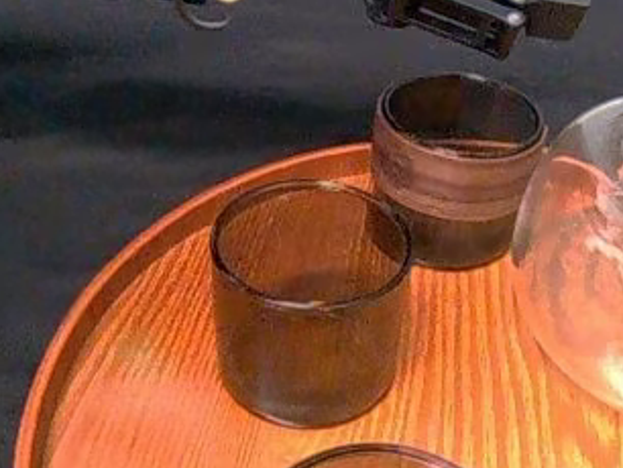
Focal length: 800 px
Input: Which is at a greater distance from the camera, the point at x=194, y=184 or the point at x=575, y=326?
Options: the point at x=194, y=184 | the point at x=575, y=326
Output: the point at x=194, y=184
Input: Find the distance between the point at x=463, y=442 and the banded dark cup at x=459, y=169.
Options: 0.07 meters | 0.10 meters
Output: 0.10 meters
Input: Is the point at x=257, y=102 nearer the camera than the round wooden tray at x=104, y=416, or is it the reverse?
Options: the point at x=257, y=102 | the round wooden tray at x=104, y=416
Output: the round wooden tray at x=104, y=416
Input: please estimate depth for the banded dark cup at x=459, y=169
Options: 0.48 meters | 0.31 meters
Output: 0.31 meters
